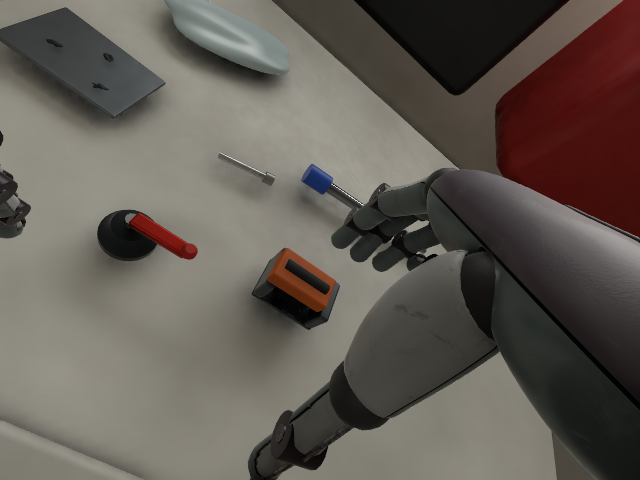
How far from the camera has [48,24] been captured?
491 mm

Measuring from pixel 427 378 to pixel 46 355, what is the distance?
1.444 ft

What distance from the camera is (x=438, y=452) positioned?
1.906ft

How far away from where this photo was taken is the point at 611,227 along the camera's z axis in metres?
0.077

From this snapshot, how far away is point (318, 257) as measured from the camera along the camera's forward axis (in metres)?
0.622

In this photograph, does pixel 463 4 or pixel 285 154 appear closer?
pixel 285 154

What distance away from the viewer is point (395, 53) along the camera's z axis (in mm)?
2327

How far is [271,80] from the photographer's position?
30.40 inches

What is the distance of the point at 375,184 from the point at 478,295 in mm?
767

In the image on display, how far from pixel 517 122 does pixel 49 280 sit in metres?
1.496

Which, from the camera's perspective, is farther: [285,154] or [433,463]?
[285,154]

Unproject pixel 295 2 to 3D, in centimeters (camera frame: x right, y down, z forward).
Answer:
(-17.4, -169.0, 229.8)

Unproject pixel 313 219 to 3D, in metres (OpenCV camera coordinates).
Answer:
(-0.013, -0.042, 0.656)

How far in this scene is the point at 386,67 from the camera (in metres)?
2.414

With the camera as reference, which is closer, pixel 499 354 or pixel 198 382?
pixel 198 382

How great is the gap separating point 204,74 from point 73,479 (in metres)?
0.672

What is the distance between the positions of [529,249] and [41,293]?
0.487 metres

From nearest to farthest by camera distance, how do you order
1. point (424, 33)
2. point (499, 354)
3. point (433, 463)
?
point (433, 463)
point (499, 354)
point (424, 33)

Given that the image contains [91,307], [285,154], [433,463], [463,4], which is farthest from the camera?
[463,4]

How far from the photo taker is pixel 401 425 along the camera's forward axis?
0.563 meters

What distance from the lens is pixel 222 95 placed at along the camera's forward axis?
66.6cm

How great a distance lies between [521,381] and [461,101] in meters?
2.775

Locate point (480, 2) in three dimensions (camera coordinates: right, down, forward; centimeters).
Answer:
(54.4, -80.5, 109.5)
